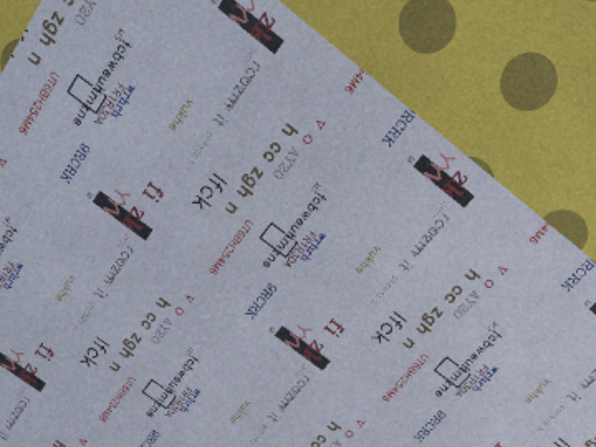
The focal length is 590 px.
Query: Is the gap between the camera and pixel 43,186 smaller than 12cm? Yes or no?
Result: no
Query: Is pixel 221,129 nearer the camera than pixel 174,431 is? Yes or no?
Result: yes
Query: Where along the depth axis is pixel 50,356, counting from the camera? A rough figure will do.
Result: approx. 22cm
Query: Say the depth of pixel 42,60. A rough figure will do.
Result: approx. 20cm
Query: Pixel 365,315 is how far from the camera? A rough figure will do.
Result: approx. 20cm
